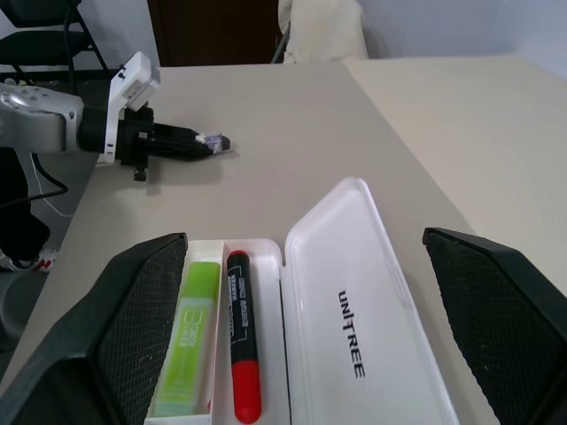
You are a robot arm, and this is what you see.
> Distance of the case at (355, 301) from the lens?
Approximately 204 mm.
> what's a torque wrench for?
It tightens a bolt or nut to a set torque.
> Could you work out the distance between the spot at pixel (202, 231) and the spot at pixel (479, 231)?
Approximately 265 mm.
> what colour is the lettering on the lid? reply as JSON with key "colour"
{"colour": "black"}
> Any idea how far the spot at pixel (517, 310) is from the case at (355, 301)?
Approximately 143 mm.
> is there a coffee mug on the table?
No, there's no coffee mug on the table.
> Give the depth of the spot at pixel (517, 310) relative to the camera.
Approximately 64 mm.
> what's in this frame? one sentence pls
A wrist or gripper view of a tabletop with an open white UNITREE case holding a marker and a green item, with another robot arm at the left.
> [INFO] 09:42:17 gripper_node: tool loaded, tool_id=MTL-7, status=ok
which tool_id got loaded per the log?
MTL-7
